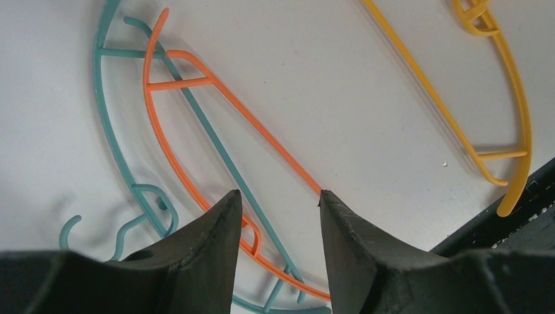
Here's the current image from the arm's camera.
Which is farther out, pixel (414, 10) or pixel (346, 249)?
=> pixel (414, 10)
Give me the depth of pixel (546, 270). [cm]
=> 3.2
Estimate the camera's range to pixel (136, 47). [cm]
=> 29.1
Find the distance between pixel (313, 282) and the camera. [cm]
=> 33.3
what depth is pixel (166, 34) at
[cm]
=> 29.1
How far into the scene is pixel (235, 10), counting from the camera in cm?
=> 29.0
Next, the distance between pixel (166, 34) and pixel (546, 270). [cm]
=> 31.9
